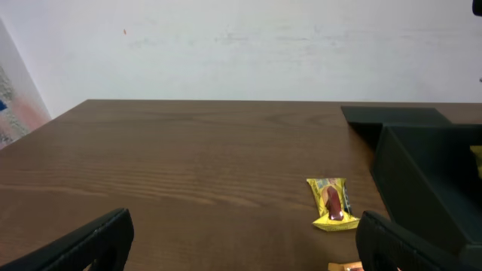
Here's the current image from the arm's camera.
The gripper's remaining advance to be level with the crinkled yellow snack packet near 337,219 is 5.2 in.
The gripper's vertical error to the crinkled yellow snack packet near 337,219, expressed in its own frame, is 5.1 in down.
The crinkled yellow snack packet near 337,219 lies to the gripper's right.
